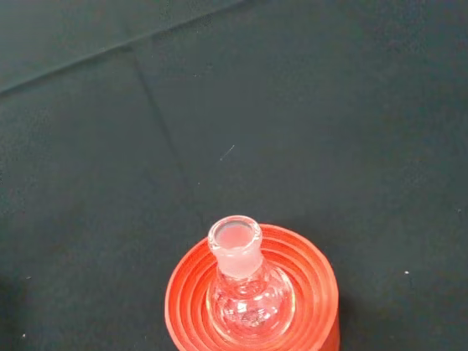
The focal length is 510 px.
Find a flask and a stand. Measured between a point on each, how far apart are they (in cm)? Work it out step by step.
Flask: pixel (245, 289), depth ≈ 26.4 cm
Stand: pixel (196, 334), depth ≈ 28.1 cm
Offset in the image plane ≈ 3.8 cm
Depth offset = 28.1 − 26.4 = 1.7 cm
Distance = √(offset in the image plane² + depth offset²) = √(3.8² + 1.7²) = 4.2 cm
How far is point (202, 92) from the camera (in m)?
0.475
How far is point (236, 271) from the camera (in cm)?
25.4
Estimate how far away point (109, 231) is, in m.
0.393
